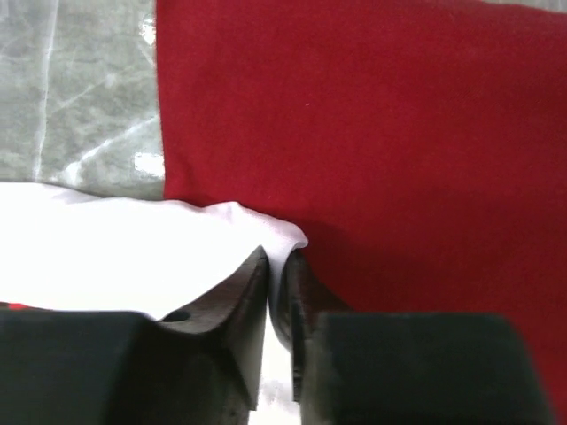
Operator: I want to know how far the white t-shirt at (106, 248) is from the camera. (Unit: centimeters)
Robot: Around 19.7 centimeters.
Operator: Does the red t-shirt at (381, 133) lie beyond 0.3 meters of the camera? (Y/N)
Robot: N.
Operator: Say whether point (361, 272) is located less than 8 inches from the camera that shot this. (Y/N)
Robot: Y.
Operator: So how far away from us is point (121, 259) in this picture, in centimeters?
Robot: Point (121, 259) sits about 19.5 centimeters away.
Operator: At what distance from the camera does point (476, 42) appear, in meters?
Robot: Somewhere near 0.105 meters.
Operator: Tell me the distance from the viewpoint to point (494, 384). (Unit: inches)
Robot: 1.2 inches.
